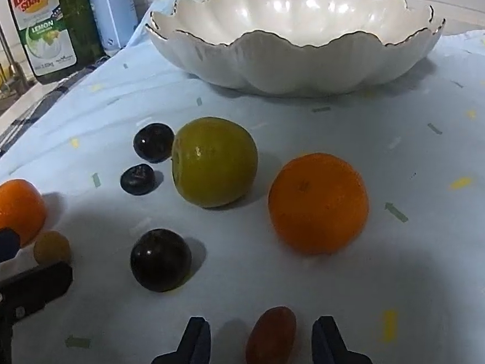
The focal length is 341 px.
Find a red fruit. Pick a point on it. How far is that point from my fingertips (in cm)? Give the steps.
Where the fingertips would meet: pixel (264, 327), depth: about 12.9 cm
Red fruit: pixel (270, 340), depth: about 12.5 cm
Forward = object depth - fingertip depth = 12.5 - 12.9 = -0.4 cm
Right of the fingertips: about 0.3 cm
Down from the fingertips: about 0.4 cm
Straight-line distance = sqrt(forward^2 + right^2 + down^2) = sqrt((-0.4)^2 + 0.3^2 + 0.4^2) = 0.6 cm
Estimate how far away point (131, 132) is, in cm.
24.6
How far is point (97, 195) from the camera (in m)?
0.202
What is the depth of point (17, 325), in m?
0.141
